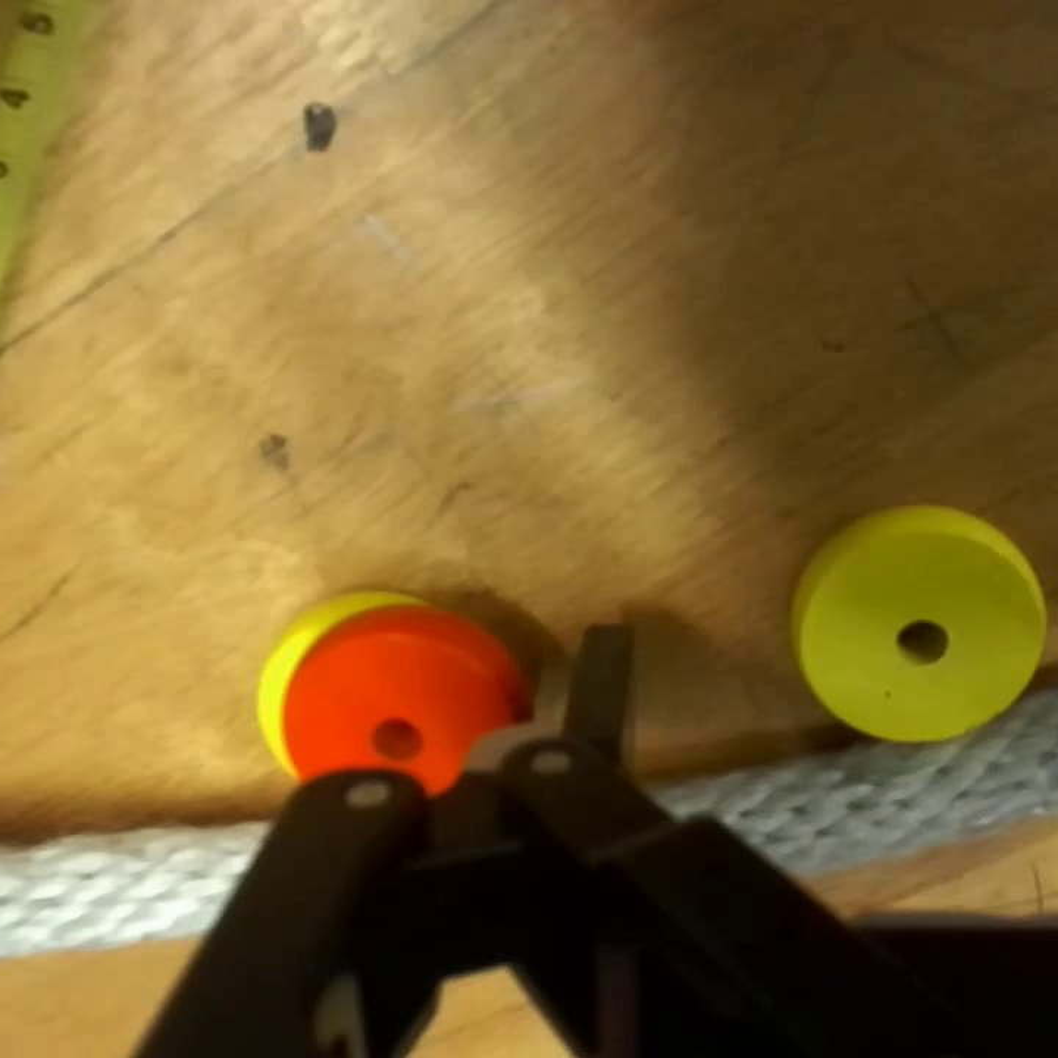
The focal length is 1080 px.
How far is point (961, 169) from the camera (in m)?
0.14
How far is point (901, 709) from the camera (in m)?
0.16
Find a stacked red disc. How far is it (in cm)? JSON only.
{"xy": [403, 706], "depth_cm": 15.4}
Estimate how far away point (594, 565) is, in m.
0.17
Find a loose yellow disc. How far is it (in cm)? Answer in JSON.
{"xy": [902, 669], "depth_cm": 16.1}
